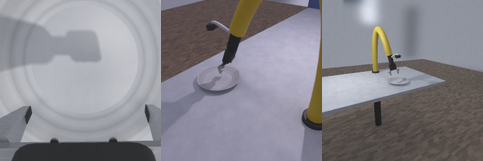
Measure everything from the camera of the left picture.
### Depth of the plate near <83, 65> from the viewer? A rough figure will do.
around 24 cm

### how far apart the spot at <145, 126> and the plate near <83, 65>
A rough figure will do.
around 9 cm

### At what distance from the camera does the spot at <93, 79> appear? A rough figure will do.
around 24 cm

